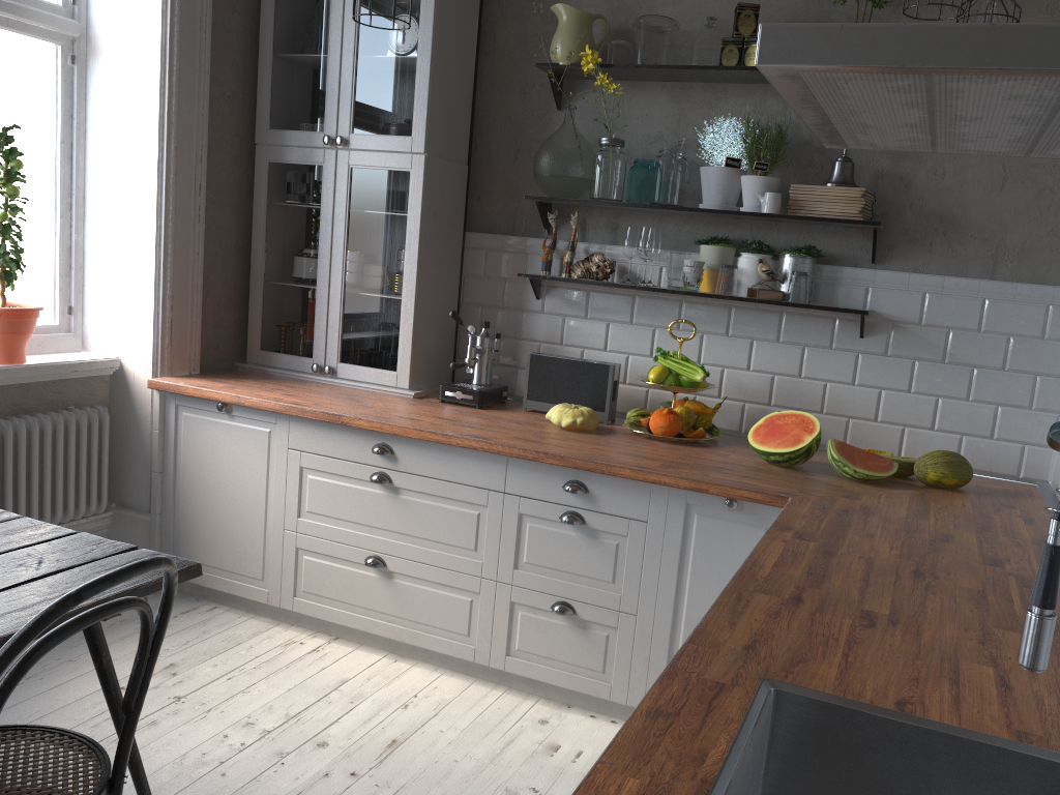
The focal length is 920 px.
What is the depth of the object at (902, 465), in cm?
298.7
